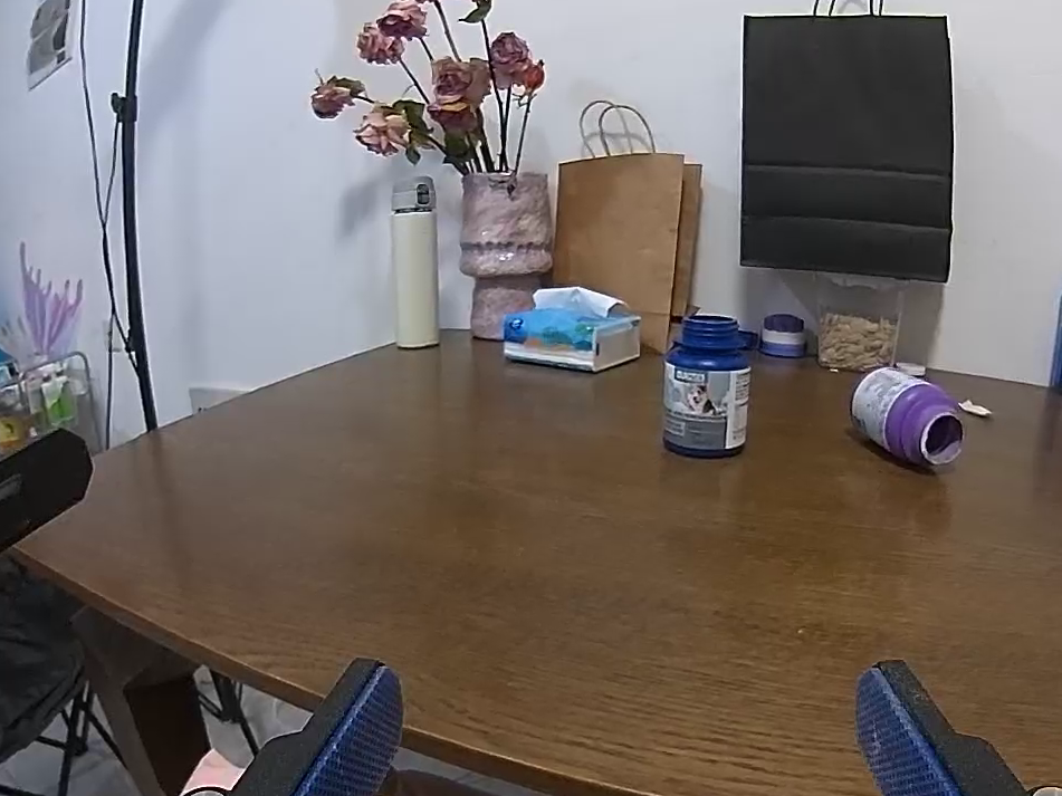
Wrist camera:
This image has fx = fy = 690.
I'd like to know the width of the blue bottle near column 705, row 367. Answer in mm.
About 60 mm across.

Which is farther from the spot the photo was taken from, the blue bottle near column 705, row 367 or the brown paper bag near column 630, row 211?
The brown paper bag, I'd say.

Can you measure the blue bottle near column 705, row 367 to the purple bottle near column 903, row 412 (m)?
~0.152 m

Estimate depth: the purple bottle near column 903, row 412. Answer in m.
Maybe 0.478 m.

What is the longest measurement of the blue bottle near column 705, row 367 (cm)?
close to 10.3 cm

